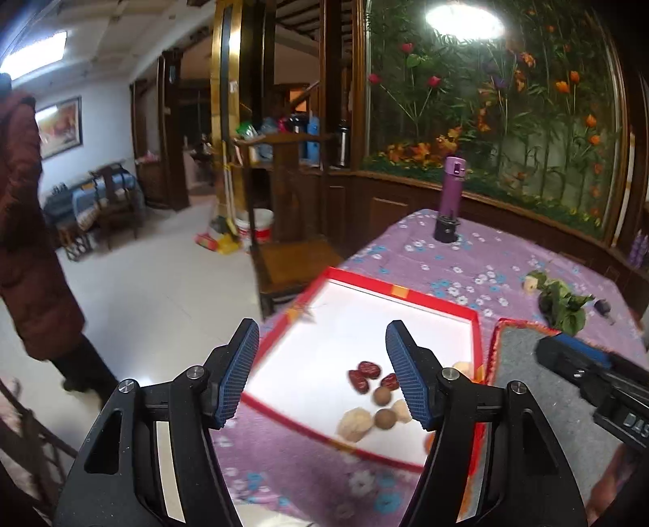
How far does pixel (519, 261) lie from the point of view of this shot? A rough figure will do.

Somewhere near 53 cm.

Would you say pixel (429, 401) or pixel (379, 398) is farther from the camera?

The farther one is pixel (379, 398).

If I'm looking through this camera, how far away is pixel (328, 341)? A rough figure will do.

About 31 cm from the camera.

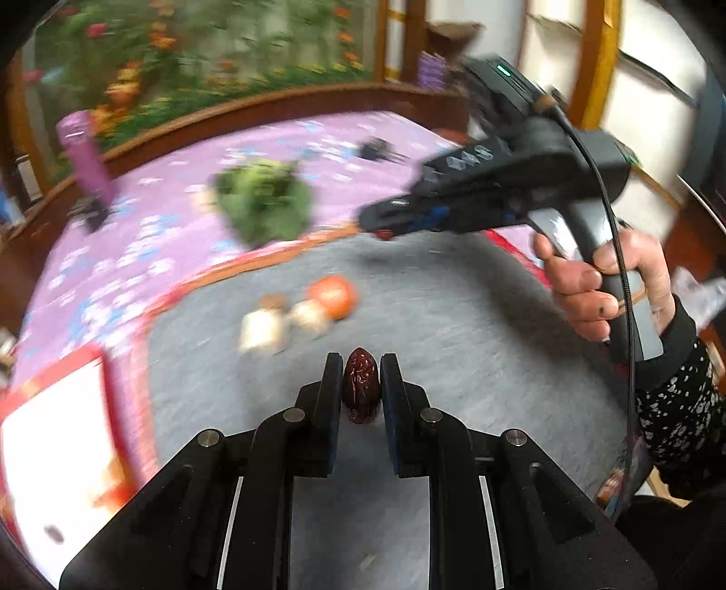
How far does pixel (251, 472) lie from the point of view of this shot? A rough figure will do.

Somewhere near 5 cm.

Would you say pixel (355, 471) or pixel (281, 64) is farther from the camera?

The farther one is pixel (281, 64).

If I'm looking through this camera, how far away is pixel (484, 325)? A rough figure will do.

About 23 cm from the camera.

